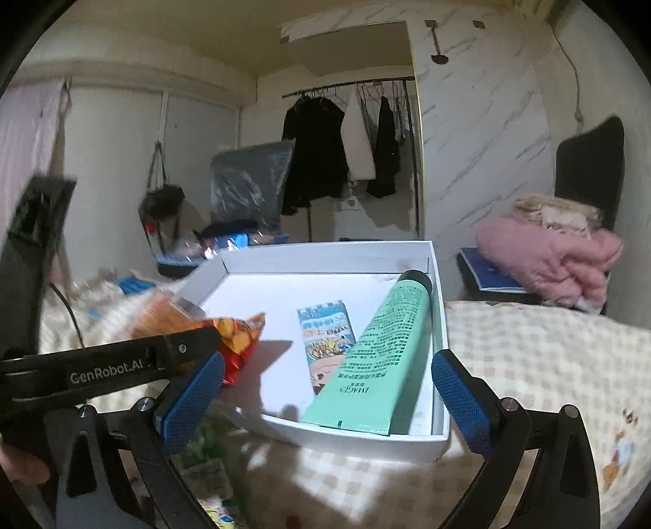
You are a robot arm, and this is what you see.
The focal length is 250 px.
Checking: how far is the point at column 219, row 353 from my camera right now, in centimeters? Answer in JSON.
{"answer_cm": 9.8}

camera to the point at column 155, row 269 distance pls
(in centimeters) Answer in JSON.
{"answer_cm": 136.3}

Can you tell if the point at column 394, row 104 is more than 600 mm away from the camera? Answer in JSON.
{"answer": true}

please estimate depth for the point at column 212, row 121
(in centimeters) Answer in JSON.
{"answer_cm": 157.9}

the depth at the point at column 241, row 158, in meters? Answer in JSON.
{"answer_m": 1.102}

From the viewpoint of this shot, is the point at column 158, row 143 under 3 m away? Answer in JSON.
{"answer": true}

